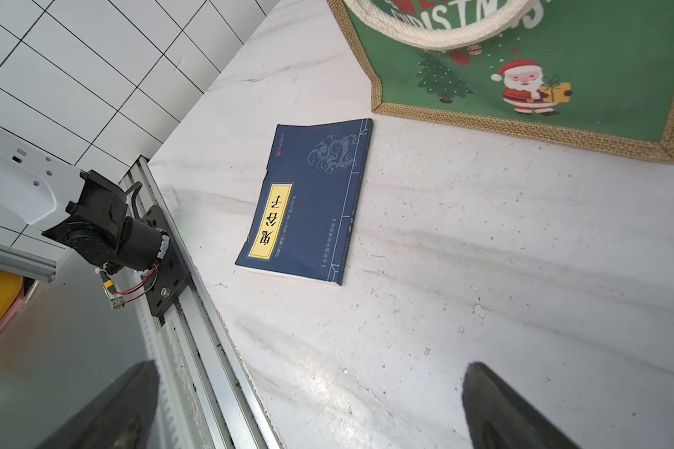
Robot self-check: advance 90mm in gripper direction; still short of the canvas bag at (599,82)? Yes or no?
Yes
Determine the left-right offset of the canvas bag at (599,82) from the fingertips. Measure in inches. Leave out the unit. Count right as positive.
+7.5
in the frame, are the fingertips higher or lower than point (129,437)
Higher
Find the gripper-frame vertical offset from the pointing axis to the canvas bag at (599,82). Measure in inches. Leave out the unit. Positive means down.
-2.4
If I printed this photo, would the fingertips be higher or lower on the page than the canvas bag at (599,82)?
Lower
